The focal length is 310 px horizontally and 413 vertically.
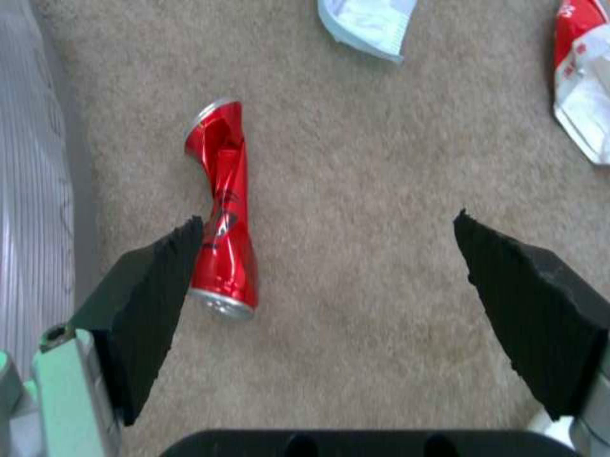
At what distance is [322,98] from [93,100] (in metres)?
0.204

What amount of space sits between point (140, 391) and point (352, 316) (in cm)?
20.1

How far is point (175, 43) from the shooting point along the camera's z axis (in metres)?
0.284

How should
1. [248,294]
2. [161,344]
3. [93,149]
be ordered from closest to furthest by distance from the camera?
[161,344] → [248,294] → [93,149]

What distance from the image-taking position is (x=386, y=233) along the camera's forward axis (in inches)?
10.86

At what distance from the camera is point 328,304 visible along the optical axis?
262 millimetres

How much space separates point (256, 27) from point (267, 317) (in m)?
0.204

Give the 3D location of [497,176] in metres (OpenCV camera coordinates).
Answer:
(0.182, -0.038, 0.295)

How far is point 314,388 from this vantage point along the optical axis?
0.251 meters

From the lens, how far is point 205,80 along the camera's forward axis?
28.1 centimetres

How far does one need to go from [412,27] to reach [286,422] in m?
0.301

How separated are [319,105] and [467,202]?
0.506 ft

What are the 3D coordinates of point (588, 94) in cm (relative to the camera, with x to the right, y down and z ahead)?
(27.2, -9.8, 29.9)

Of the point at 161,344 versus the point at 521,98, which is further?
the point at 521,98

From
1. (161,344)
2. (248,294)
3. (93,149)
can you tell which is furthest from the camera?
(93,149)

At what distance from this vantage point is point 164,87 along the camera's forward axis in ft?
0.907

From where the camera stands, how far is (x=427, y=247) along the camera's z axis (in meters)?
0.278

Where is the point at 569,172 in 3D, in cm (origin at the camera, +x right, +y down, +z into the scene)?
(25.8, -4.2, 30.3)

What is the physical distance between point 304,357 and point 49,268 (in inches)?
6.98

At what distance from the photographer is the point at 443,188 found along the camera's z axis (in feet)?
0.943

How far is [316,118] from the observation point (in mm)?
286

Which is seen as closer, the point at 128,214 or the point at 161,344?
the point at 161,344
